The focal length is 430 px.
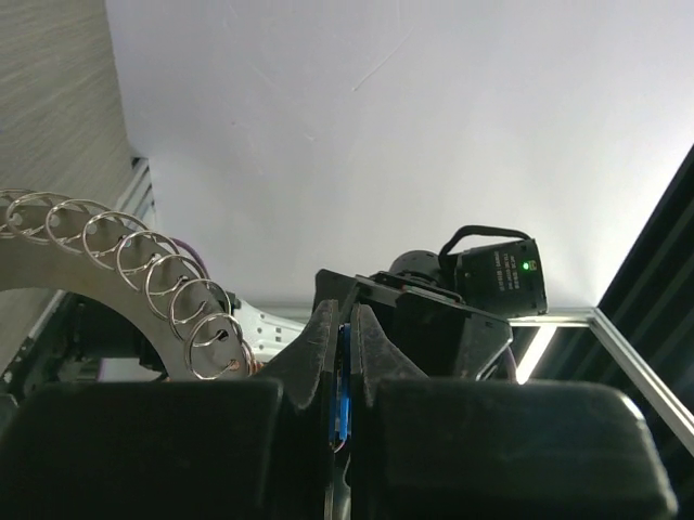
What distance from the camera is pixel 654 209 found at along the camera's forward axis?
2.657ft

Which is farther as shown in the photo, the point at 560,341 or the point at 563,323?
the point at 560,341

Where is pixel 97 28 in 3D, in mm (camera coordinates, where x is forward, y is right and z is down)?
(453, -270, -252)

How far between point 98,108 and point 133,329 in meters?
0.252

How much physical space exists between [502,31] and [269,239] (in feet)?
1.595

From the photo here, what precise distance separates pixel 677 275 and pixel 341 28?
6.690 feet

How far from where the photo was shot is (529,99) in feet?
2.140

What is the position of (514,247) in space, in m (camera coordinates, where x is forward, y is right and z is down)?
(0.296, 0.117, -0.010)

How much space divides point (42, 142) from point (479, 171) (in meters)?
0.608

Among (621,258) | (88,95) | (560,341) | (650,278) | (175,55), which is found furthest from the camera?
(560,341)

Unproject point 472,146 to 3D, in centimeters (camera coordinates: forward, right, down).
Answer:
(69.1, 20.4, -18.8)

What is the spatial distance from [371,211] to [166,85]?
371 millimetres

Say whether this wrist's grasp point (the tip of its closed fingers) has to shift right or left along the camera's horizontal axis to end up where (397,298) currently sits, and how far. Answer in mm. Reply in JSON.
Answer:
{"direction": "right", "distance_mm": 29}

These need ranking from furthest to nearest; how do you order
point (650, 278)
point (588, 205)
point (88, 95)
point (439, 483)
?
point (650, 278) → point (588, 205) → point (88, 95) → point (439, 483)

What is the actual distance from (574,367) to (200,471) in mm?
3116

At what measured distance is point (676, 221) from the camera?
190.4cm

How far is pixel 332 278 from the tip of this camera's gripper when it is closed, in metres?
0.076

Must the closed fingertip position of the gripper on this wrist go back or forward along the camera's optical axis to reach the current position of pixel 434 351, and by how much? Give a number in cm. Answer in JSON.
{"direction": "forward", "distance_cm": 5.7}

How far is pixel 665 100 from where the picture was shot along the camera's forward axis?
67.3cm

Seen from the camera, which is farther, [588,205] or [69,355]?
[588,205]

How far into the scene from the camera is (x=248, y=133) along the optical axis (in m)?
0.641

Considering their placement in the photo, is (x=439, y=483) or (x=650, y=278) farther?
(x=650, y=278)

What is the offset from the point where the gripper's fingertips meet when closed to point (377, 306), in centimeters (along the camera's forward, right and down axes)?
(8.3, 1.9, 0.7)

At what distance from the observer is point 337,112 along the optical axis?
0.636m

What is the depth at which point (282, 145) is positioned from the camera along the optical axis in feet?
2.160

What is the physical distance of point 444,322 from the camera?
0.212m

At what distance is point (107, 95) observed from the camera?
1.604 ft
